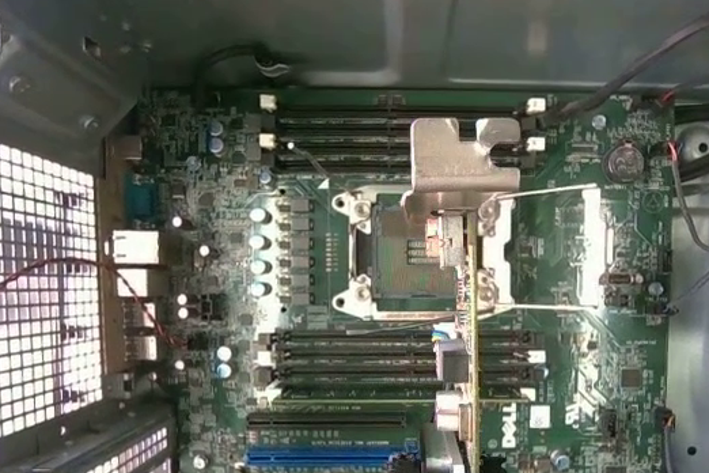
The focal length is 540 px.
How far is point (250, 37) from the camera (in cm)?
24.6
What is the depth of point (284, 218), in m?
0.299
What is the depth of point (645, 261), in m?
0.307
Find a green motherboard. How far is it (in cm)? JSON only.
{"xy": [288, 378], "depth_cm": 29.8}
